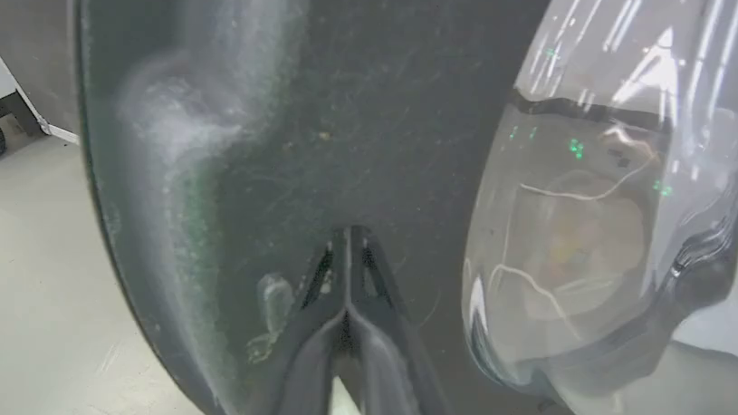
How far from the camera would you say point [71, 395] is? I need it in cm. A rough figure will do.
72
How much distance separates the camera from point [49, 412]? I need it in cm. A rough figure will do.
70
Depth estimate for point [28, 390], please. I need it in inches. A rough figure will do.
29
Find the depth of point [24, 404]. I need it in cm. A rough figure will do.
72
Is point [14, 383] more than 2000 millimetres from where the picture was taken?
no
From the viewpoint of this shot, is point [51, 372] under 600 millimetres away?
no
